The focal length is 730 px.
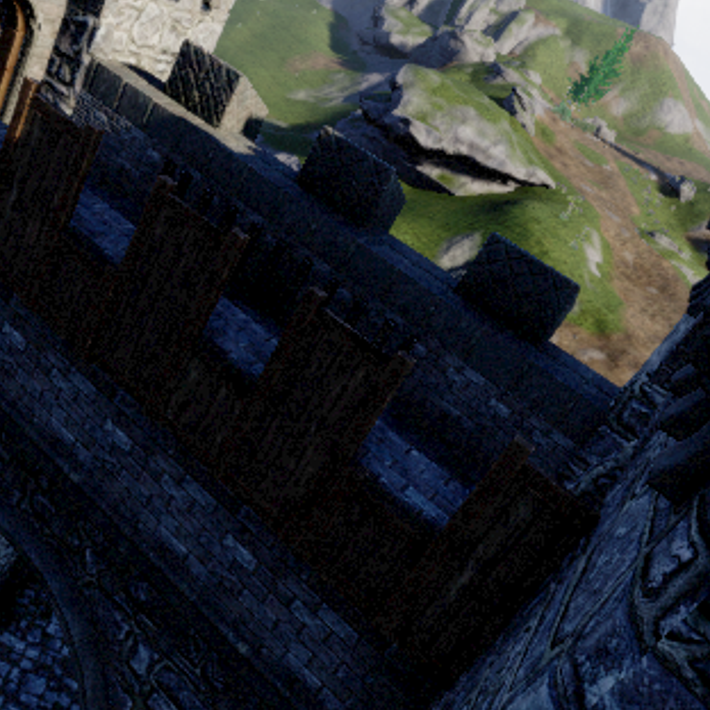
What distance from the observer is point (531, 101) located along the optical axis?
202ft

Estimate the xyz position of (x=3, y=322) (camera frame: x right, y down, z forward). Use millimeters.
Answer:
(-4286, -410, 8369)

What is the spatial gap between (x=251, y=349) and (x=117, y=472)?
7.21ft

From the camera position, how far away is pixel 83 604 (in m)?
9.39

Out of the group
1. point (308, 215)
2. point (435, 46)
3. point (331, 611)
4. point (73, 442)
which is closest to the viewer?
point (331, 611)

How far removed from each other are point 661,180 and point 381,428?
7065 cm

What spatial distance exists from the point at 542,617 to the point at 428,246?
41602 millimetres

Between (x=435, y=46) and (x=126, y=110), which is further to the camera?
(x=435, y=46)

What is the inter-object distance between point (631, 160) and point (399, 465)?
7180cm

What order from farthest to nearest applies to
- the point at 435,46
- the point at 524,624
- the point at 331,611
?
the point at 435,46
the point at 331,611
the point at 524,624

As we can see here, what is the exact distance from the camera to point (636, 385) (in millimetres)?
9168

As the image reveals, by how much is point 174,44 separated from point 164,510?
9.38 metres

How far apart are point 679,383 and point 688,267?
5444cm

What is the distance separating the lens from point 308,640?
735cm

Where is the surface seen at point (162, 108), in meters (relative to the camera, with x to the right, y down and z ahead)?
(-3.10, -3.97, 11.11)

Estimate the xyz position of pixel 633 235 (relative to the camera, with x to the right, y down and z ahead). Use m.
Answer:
(19.66, -8.84, 54.88)

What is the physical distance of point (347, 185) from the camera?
10799mm

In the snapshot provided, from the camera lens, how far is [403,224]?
4661cm

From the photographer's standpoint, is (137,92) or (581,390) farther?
(137,92)

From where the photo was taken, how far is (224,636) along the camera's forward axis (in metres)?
7.71

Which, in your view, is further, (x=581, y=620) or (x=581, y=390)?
(x=581, y=390)

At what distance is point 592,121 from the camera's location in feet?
245

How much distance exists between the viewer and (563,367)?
32.9 ft
